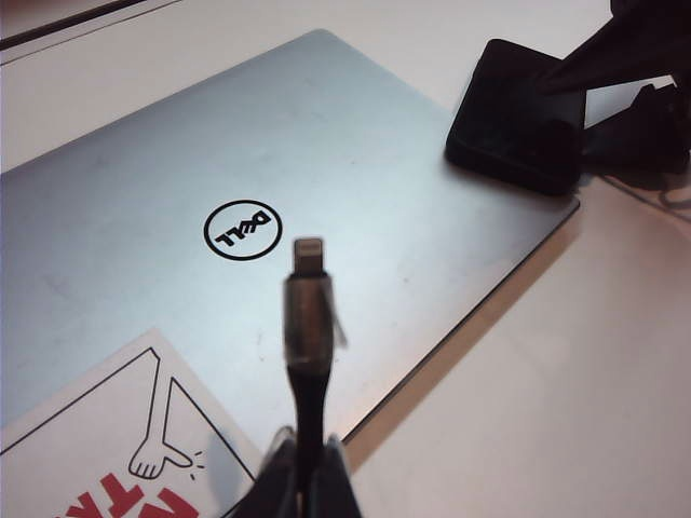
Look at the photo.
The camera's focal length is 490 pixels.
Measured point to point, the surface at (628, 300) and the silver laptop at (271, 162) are 21.8 cm apart.
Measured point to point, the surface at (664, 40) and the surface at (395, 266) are 18.3 cm apart.
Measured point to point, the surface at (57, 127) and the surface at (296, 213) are 17.6 cm apart.
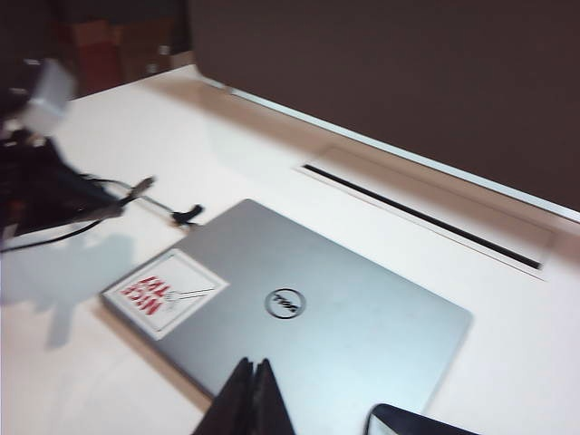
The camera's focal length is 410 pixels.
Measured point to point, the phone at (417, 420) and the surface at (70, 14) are 287.3 cm apart.
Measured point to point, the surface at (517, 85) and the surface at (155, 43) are 287.2 cm apart.
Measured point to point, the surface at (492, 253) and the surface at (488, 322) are 12.0 cm apart.
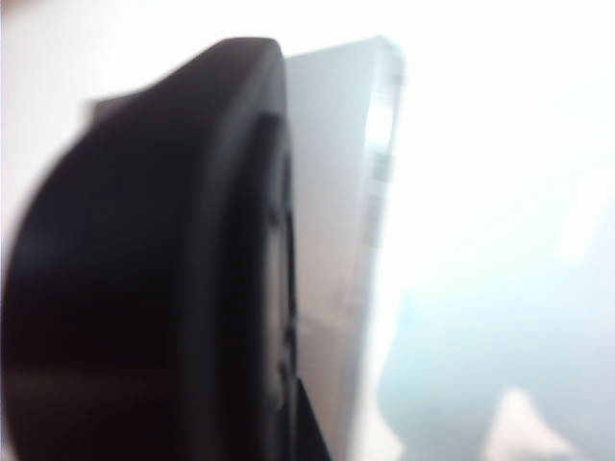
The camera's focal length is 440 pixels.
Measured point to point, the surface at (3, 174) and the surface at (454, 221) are 65.7 cm apart.
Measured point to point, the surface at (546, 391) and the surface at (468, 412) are 3.5 cm apart.
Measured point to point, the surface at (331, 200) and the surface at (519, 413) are 12.8 cm apart.
